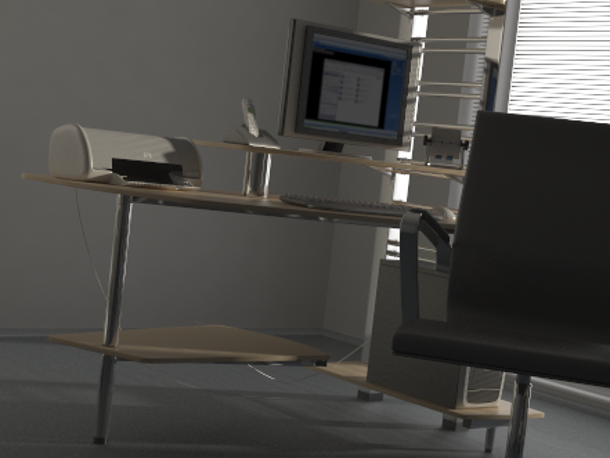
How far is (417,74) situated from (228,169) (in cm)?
172

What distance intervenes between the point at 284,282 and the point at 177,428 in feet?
7.30

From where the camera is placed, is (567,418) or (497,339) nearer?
(497,339)

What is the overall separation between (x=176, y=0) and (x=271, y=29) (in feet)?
1.71

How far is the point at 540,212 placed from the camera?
2.99m

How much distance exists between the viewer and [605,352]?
250 centimetres

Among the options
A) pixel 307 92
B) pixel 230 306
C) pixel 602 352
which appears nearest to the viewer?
pixel 602 352

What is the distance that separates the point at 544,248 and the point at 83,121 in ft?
9.27

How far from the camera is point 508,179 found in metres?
3.04

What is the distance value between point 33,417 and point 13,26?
6.26 ft

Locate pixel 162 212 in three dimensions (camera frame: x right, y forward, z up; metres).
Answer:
(-0.63, 5.56, 0.07)

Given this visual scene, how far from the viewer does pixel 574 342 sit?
2.58m

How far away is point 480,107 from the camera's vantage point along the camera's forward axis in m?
4.16

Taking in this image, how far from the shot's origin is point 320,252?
6115 millimetres

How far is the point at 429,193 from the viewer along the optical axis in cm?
561

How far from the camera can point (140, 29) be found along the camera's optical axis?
540 cm

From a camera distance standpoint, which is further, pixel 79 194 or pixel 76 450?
pixel 79 194

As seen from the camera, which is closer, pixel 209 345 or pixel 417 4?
pixel 209 345

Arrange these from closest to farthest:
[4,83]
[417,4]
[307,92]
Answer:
[307,92] → [417,4] → [4,83]

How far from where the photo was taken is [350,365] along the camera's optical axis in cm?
447

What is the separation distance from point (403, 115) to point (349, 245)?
193 centimetres

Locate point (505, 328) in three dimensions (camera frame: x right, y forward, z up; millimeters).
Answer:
(496, 3002, -246)

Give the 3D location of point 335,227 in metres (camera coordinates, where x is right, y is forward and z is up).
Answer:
(0.15, 6.15, 0.01)
